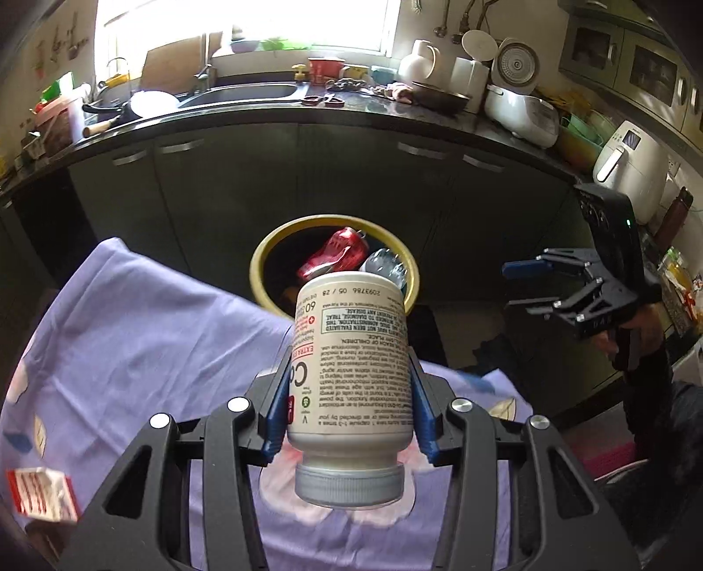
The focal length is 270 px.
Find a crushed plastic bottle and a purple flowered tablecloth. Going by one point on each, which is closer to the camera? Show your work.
Crushed plastic bottle: at (382, 264), depth ≈ 36.5 cm
Purple flowered tablecloth: at (154, 352), depth ≈ 20.1 cm
Compare the depths: 20.1 < 36.5
Answer: purple flowered tablecloth
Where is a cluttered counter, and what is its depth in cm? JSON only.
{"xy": [352, 110], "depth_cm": 50.8}
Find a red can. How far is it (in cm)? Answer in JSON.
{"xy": [334, 255], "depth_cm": 39.9}
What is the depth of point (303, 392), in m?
0.079
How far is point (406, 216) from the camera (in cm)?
75.5
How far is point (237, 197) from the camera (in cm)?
66.1
